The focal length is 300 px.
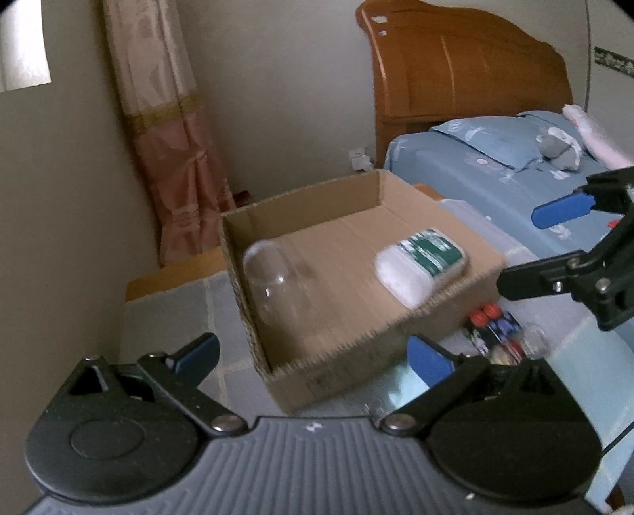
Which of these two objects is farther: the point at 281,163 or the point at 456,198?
the point at 281,163

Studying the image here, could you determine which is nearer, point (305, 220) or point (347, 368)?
point (347, 368)

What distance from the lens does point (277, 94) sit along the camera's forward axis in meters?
1.001

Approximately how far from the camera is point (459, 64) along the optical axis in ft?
3.179

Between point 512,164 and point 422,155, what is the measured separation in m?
0.326

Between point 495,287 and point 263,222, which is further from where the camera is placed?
point 263,222

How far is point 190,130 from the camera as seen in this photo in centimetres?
70.3

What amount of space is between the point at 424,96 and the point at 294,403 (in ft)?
3.965

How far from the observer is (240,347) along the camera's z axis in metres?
0.295

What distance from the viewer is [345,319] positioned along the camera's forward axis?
0.296 meters

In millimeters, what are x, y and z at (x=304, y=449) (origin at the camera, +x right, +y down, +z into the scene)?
(-2, 34, 48)

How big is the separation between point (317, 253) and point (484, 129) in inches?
37.70

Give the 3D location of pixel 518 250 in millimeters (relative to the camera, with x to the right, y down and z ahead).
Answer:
(303, -23, 362)

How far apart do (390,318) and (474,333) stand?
0.291 feet

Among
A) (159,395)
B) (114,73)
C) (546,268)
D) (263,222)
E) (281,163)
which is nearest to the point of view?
(159,395)

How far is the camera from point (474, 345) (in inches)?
10.32

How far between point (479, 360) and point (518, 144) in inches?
44.47

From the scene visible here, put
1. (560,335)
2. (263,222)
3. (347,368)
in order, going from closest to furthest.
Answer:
(347,368), (560,335), (263,222)

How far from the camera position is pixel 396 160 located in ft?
3.490

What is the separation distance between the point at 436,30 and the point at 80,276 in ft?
4.774

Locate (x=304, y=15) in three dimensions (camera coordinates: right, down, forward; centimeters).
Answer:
(-3.6, -95.4, 82.2)

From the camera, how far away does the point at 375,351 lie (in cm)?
22.2

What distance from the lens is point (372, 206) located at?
0.446 m
